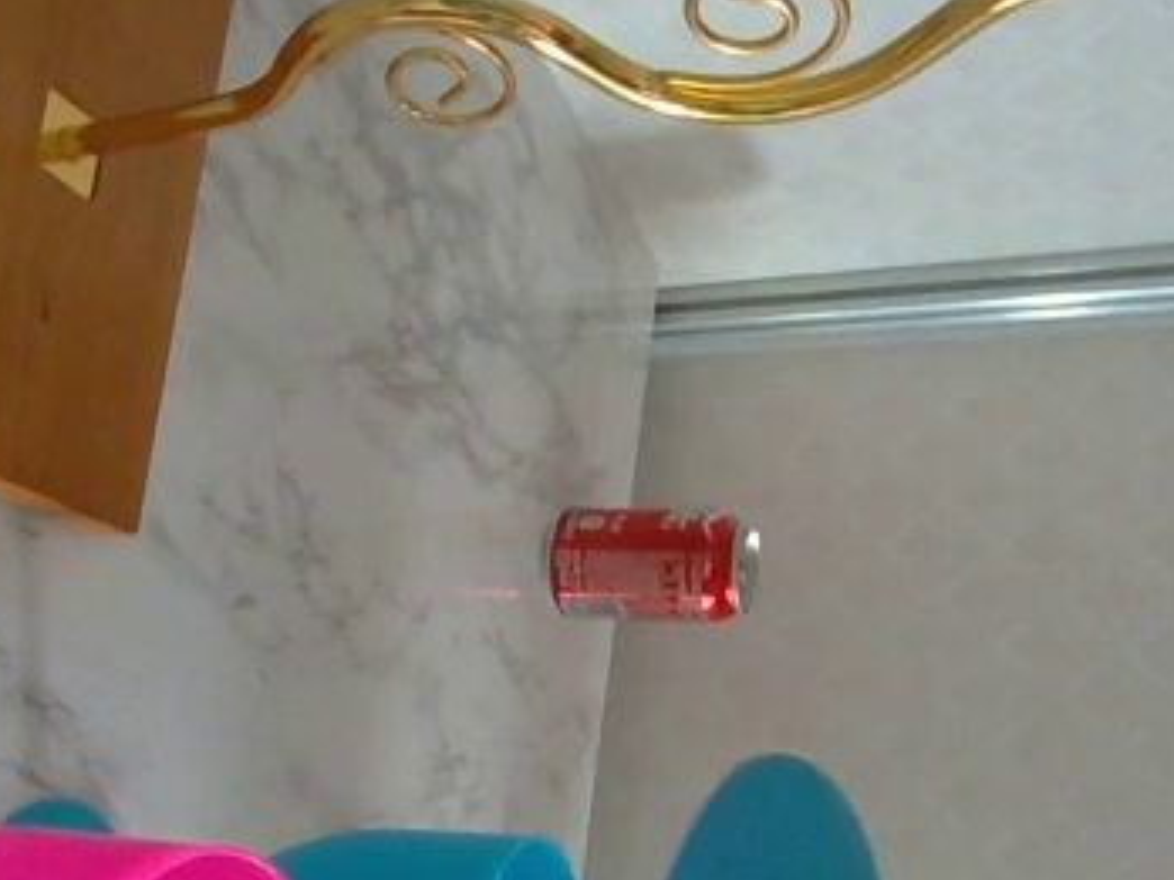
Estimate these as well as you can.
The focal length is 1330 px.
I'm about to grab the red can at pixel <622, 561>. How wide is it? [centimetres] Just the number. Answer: 6.1
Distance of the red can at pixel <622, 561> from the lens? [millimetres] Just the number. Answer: 750
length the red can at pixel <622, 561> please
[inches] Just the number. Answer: 4.6
